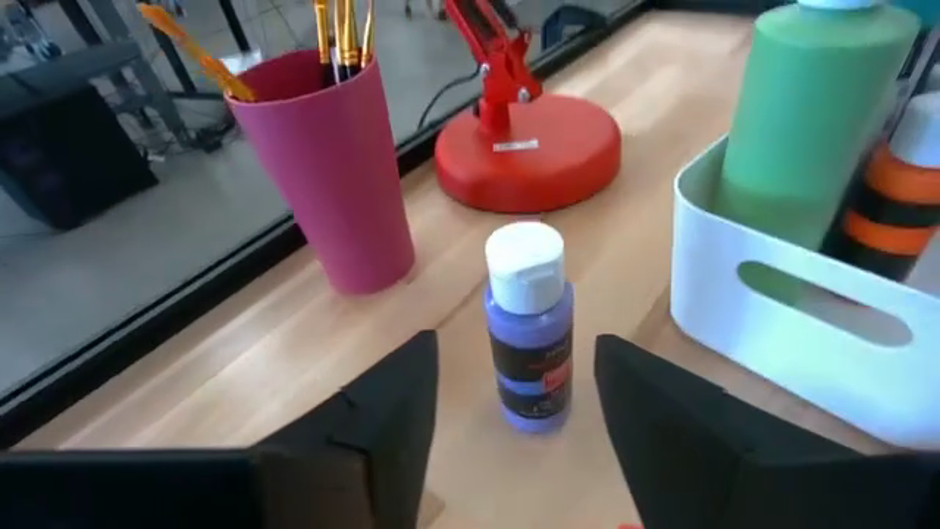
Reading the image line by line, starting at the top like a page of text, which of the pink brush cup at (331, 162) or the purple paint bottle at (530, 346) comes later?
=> The purple paint bottle
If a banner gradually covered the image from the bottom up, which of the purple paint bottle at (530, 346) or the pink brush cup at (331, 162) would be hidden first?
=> The purple paint bottle
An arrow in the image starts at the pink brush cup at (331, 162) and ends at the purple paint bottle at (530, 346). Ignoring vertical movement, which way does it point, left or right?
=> Right
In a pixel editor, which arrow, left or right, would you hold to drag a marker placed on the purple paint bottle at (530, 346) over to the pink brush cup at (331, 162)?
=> Left
